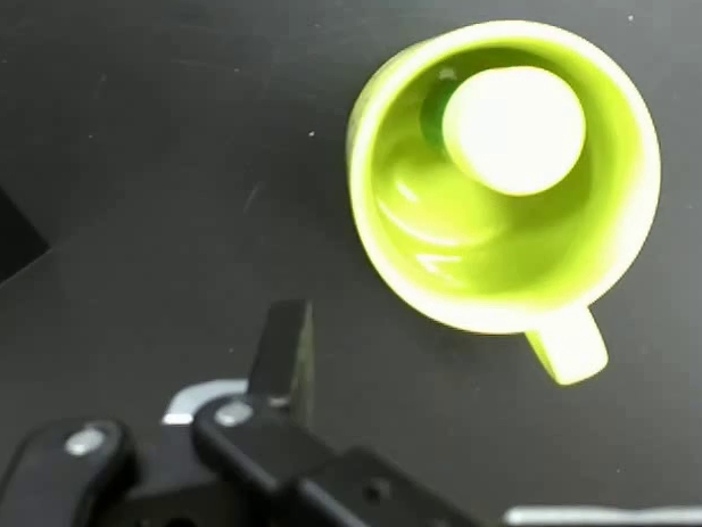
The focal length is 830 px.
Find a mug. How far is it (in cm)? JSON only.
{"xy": [498, 262], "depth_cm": 29.4}
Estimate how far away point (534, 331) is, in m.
0.265
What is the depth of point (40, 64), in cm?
30.6
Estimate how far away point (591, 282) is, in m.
0.241
